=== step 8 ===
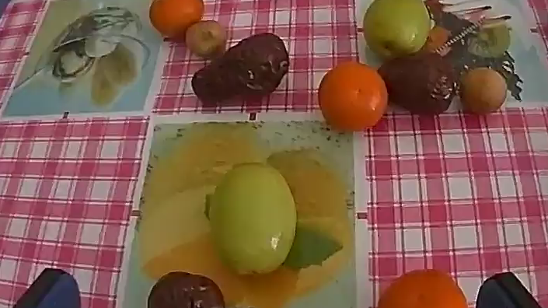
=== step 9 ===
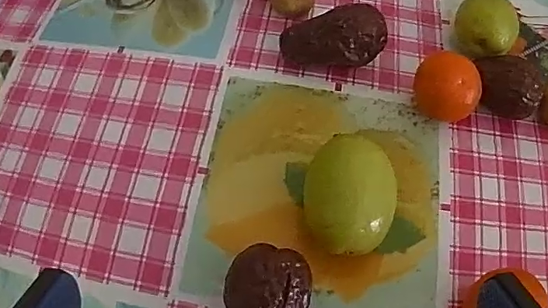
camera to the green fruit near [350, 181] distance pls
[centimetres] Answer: 19.0
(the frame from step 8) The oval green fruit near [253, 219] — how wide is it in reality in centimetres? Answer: 3.9
